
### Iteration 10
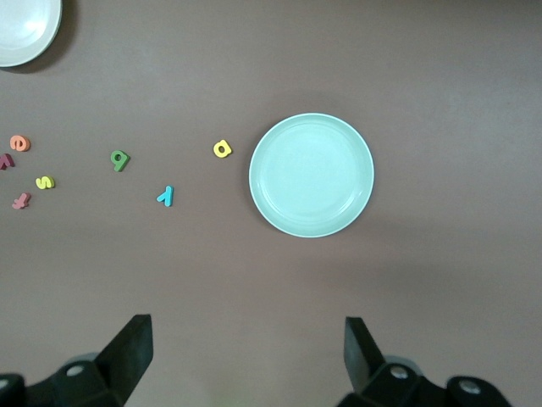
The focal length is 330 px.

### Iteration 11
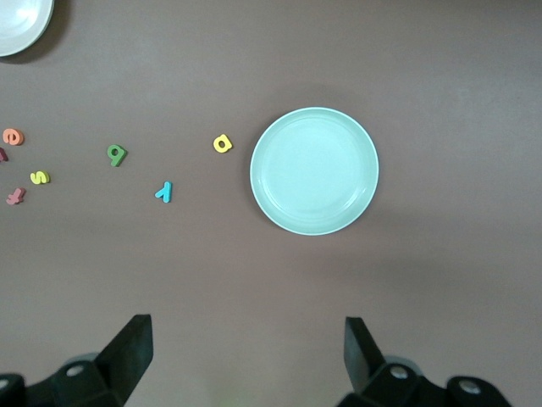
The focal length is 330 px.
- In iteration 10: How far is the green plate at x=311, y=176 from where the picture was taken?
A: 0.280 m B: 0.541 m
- B
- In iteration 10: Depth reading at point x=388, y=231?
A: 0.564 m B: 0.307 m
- A
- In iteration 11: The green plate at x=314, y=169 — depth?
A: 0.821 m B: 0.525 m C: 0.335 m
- B
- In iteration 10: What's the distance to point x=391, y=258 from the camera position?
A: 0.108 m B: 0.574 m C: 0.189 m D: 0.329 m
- B
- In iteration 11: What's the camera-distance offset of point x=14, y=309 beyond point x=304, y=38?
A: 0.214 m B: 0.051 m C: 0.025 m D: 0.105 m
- D
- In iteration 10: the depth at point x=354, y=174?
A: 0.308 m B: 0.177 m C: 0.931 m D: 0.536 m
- D
